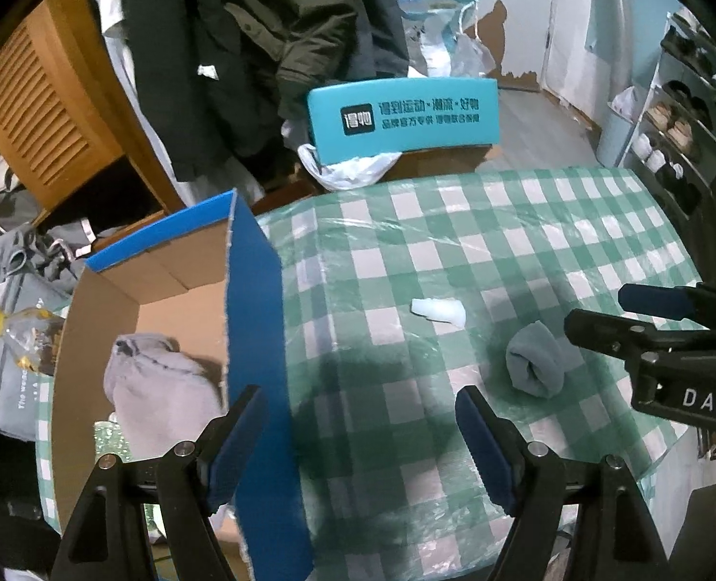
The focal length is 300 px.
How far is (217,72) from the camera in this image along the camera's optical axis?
1.226 feet

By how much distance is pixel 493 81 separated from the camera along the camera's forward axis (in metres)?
0.398

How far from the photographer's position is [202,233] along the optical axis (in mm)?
247

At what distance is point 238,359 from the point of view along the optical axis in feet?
0.523

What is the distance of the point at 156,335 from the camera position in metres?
0.253

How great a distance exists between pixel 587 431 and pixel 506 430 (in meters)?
0.217

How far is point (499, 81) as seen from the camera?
4.072 ft

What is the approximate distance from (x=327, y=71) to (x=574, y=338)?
47.4 centimetres

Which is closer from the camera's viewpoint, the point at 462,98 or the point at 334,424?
the point at 334,424

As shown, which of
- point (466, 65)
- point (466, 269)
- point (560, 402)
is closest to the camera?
point (560, 402)

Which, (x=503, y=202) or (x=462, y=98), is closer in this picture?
(x=503, y=202)

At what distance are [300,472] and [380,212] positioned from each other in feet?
0.907

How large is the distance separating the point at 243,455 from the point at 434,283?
24.4 centimetres

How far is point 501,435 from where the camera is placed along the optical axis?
7.3 centimetres

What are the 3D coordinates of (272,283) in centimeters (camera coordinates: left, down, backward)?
(7.9, -0.8, -26.9)

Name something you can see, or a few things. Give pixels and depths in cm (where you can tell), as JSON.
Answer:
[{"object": "wooden louvred cabinet", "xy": [48, 109]}, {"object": "grey sock", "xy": [536, 365], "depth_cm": 20.3}, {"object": "cardboard box", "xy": [256, 322], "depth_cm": 20.3}, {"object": "grey garment", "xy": [154, 384], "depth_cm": 18.4}, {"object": "shoe rack", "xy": [676, 143]}]

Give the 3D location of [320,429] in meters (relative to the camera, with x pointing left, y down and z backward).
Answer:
(0.031, 0.112, -0.219)

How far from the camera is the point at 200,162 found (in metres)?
0.455
